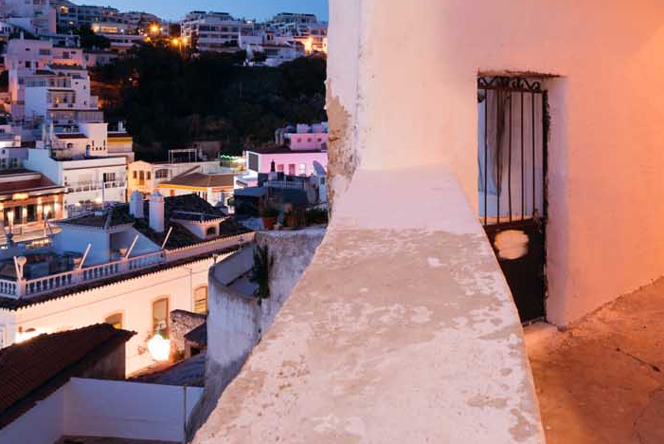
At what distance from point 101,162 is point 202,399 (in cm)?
3403

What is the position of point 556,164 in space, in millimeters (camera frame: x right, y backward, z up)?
(1635, -4538, 420)

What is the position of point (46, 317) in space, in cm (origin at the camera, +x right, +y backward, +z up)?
(-764, -1945, -240)

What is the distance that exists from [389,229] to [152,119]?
65.7 meters

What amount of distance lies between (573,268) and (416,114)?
5.97 feet

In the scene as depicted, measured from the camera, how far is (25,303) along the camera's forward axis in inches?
748

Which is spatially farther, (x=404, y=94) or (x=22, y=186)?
(x=22, y=186)

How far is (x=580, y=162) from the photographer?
458 cm

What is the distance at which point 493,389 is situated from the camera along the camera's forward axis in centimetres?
155

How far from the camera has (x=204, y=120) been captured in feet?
215

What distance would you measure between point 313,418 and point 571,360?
3002 millimetres

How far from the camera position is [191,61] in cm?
7011

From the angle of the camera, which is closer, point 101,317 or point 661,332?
point 661,332

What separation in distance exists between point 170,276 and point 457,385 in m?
21.9

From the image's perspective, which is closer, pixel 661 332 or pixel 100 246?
pixel 661 332

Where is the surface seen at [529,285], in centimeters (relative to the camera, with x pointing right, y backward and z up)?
(143, -462, -43)

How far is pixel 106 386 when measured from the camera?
1549cm

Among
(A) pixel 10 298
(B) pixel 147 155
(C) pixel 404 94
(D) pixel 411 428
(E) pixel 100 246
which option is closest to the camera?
(D) pixel 411 428

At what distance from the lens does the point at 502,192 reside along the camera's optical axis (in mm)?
5083

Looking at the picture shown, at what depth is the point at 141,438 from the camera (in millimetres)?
15303

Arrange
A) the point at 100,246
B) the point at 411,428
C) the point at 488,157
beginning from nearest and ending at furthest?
the point at 411,428, the point at 488,157, the point at 100,246

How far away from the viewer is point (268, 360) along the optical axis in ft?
5.62

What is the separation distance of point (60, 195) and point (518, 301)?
128 feet
